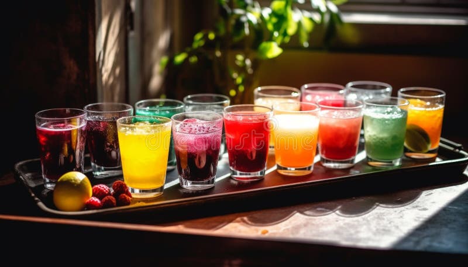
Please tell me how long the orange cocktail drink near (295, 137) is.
3.8in
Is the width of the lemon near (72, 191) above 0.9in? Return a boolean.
true
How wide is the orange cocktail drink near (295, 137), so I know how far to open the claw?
2.3in
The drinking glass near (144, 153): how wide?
2.3in
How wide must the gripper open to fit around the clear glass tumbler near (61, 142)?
2.3in
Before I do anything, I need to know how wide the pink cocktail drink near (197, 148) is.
2.2in
